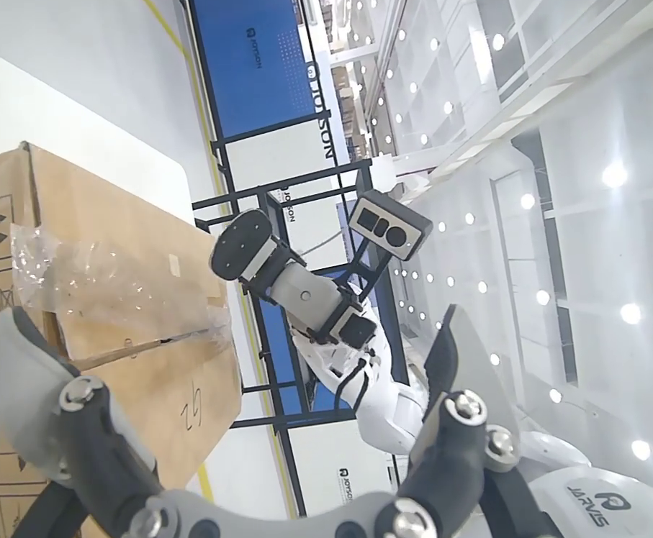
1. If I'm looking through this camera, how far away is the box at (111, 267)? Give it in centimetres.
19.2 centimetres
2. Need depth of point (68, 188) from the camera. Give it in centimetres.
16.9 centimetres
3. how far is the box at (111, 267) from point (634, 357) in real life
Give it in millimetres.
6025 millimetres
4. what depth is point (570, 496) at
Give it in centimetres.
41.1 centimetres
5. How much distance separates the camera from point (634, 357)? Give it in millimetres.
4550 millimetres
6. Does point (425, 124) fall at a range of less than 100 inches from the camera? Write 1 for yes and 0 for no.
0
